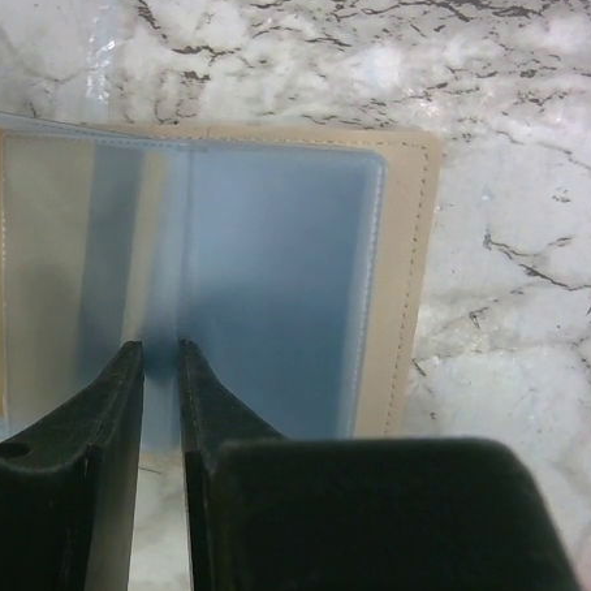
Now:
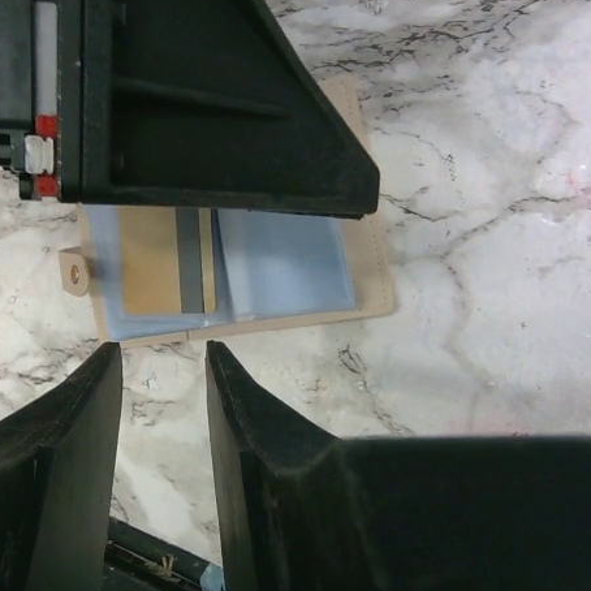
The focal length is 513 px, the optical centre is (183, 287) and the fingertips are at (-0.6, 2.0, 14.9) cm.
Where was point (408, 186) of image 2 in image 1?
[539, 234]
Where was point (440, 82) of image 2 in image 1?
out of view
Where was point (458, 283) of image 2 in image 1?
out of view
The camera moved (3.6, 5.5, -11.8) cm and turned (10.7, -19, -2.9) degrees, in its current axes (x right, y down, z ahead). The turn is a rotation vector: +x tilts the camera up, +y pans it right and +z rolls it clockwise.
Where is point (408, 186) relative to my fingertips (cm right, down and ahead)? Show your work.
In image 1: (539, 234)
Lens distortion: small
Without the rotation = (539, 234) rotated by (-10.7, 19, 2.9) degrees = (884, 360)
Disparity in x = 884 - 408 = 476 px
Pixels from centre = 884 - 183 = 701 px
Depth = (focal length * move right - pixels from centre * move ahead) / disparity = (513 * 3.6 - 701 * (-11.8)) / 476 = (1846.8 - (-8271.8)) / 476 = 10118.6 / 476 = 21.3 cm
Right of the camera = (x - centre x) * depth / focal length = (408 - 183) * 21.3 / 513 = 9.3 cm
Down from the camera = (y - centre y) * depth / focal length = (186 - 287) * 21.3 / 513 = -4.2 cm
Offset = (right, down, depth) - fingertips = (9.3, -4.2, 21.3) - (-0.6, 2.0, 14.9) = (9.9, -6.2, 6.4) cm
Between the fingers? no
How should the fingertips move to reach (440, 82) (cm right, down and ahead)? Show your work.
In image 1: out of view, so can't triangulate
Estimated depth: about 20.2 cm
Right of the camera: about 10.3 cm
Down from the camera: about -8.2 cm
Offset = (right, down, depth) - fingertips = (10.3, -8.2, 20.2) - (-0.6, 2.0, 14.9) = (10.9, -10.2, 5.3) cm
Between the fingers? no
